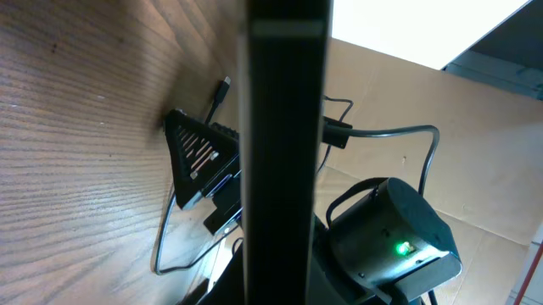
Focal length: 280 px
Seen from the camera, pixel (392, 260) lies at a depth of one hundred seventy-two millimetres.
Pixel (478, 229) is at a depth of eight hundred thirty-nine millimetres.
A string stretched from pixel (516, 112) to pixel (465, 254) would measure four hundred sixty millimetres.
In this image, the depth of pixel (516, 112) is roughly eight hundred twenty-one millimetres.
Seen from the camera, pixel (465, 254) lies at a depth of eight hundred forty-seven millimetres.
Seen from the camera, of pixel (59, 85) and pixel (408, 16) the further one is pixel (408, 16).
